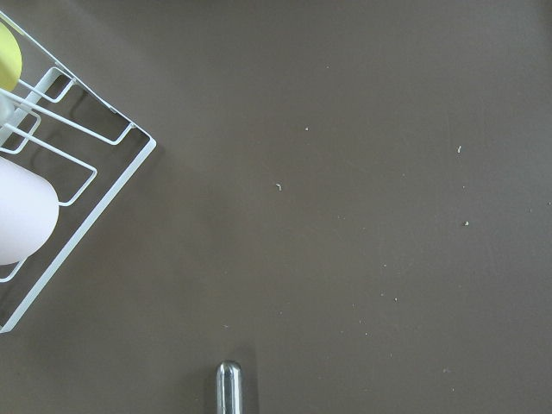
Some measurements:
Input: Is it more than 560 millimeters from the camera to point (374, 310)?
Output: Nope
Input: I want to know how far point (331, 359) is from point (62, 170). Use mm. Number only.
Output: 312
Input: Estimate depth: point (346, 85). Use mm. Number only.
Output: 398
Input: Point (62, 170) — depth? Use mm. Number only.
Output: 392
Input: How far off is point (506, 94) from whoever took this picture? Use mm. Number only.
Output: 391
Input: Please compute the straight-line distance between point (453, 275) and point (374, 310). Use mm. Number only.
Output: 79
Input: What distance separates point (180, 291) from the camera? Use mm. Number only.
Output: 372
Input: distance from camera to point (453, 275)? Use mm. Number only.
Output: 366
